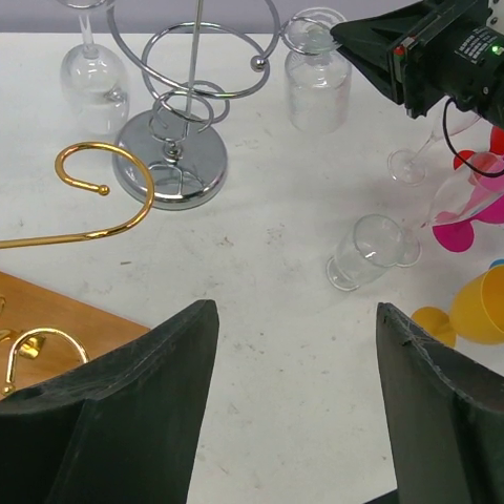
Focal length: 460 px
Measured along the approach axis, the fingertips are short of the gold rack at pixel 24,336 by 0.146 m.
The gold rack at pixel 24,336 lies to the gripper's left.
